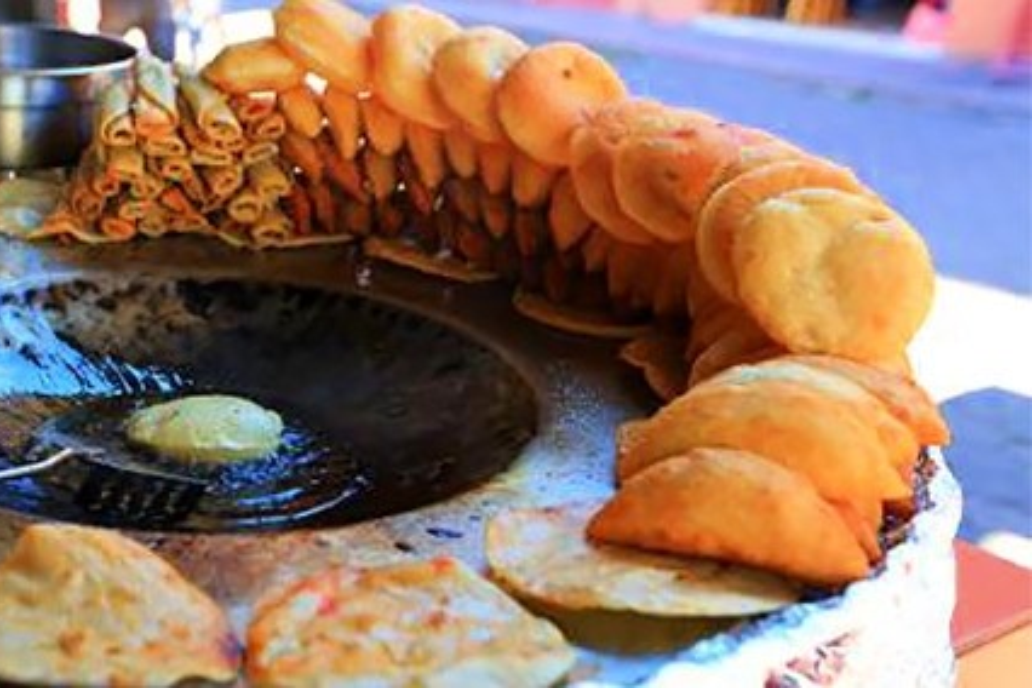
Operator: Say the depth of the fried empanada at (778, 439).
Robot: Approx. 1.13 metres
Operator: Say the depth of the spot at (480, 403).
Robot: Approx. 1.45 metres
Operator: Say the depth of the spot at (304, 301).
Robot: Approx. 1.62 metres
Operator: Say the depth of the golden fried pastry at (616, 570).
Robot: Approx. 1.12 metres
Operator: Say the depth of the spot at (669, 541).
Robot: Approx. 1.11 metres
